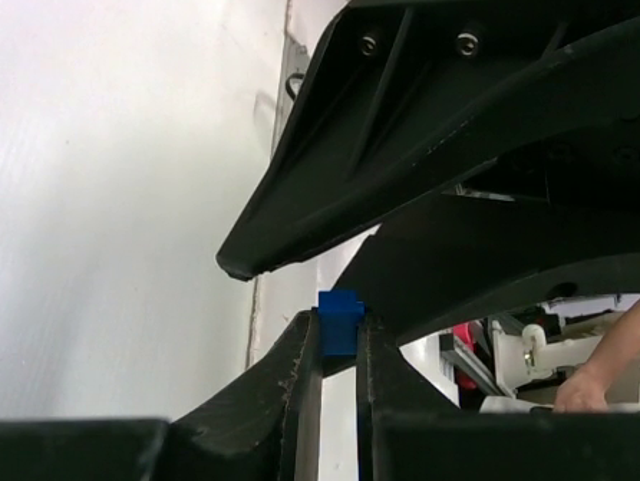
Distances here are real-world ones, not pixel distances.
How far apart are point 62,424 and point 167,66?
17.40 inches

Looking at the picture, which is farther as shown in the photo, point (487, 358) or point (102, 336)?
point (487, 358)

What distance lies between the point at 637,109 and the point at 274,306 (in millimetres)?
410

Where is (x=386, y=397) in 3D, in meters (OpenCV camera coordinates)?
(0.011, 0.025, 0.088)

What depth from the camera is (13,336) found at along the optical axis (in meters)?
0.291

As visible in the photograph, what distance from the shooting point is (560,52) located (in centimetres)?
11.2

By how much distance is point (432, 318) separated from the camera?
16.0 centimetres

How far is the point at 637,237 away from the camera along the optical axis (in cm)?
14.7

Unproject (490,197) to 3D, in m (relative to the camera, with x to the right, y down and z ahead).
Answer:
(0.057, -0.014, 0.184)

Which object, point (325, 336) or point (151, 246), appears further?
point (151, 246)

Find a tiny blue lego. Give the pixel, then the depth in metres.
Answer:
[339,318], 0.142 metres

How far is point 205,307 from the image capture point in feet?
1.394

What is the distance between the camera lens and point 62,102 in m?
0.347

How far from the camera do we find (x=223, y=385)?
16.67 inches

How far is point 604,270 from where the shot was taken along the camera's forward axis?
0.497 feet

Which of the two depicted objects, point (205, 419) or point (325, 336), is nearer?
point (205, 419)

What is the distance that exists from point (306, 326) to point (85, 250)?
0.808ft

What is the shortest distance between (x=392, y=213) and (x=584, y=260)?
0.061 meters
